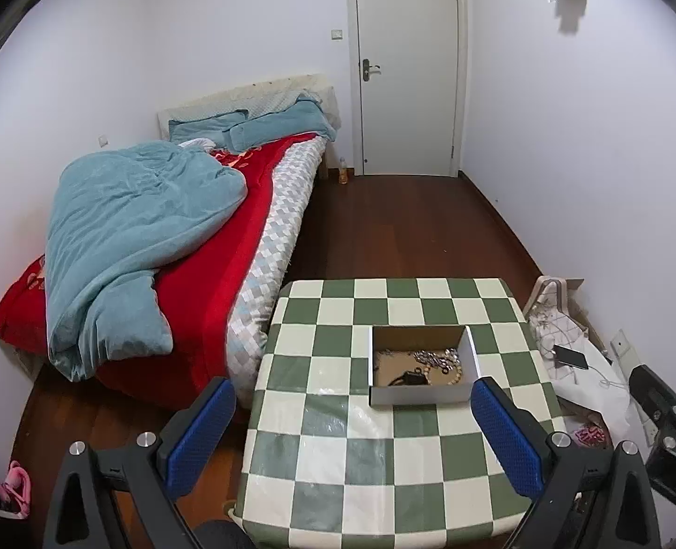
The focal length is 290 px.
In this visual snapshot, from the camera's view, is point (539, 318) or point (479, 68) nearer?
point (539, 318)

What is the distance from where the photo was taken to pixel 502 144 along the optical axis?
1.499 metres

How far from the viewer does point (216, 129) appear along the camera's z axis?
76.76 inches

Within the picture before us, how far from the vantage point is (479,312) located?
1.928ft

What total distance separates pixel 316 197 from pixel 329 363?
5.894 feet

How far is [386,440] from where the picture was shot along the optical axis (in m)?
0.395

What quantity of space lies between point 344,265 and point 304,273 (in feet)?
0.683

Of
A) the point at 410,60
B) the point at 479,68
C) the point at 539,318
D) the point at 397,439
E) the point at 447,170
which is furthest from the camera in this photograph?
the point at 447,170

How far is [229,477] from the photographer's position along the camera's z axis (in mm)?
705

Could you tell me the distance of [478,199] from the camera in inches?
79.12

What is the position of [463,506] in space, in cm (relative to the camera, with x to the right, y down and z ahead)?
(18.4, 34.1, 28.9)

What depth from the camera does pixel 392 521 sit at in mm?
290

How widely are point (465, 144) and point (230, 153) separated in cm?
187.3

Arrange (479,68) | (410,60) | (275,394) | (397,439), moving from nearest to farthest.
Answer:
1. (397,439)
2. (275,394)
3. (479,68)
4. (410,60)

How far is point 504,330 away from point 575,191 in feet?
2.918

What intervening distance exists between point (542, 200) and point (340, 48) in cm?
181.3

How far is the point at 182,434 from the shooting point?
0.071 metres

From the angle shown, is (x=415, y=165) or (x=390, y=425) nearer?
(x=390, y=425)

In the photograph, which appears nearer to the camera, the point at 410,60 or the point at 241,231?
the point at 241,231

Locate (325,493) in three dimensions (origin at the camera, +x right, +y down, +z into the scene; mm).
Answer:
(-23, 321, 333)

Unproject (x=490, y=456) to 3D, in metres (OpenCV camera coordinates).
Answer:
(0.244, 0.290, 0.345)

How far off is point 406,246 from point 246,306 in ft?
3.706

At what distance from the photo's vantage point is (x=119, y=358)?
47.8 cm
